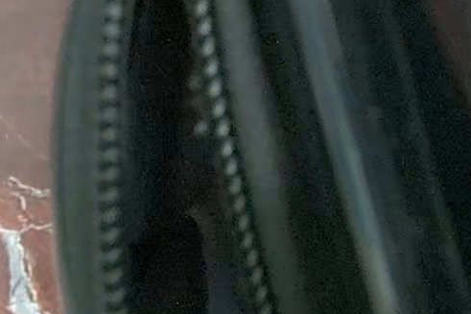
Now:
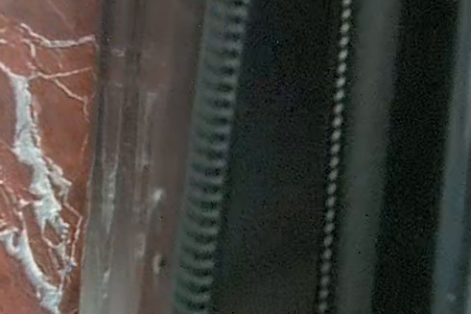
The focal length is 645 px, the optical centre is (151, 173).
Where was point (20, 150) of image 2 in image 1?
[16, 306]
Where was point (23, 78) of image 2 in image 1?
[15, 232]
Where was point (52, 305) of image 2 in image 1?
out of view
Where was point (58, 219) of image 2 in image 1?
out of view
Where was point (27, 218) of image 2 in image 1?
out of view
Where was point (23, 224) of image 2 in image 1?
out of view
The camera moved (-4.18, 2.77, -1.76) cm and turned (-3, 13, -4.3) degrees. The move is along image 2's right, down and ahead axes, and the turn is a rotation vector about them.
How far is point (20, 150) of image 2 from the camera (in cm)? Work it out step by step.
Match in image 1: (16, 306)
Lens distortion: small, but non-square pixels can throw off triangulation
Depth ≈ 18.6 cm
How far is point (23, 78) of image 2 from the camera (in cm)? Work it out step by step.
Match in image 1: (15, 232)
Lens distortion: small, but non-square pixels can throw off triangulation
Depth ≈ 18.5 cm
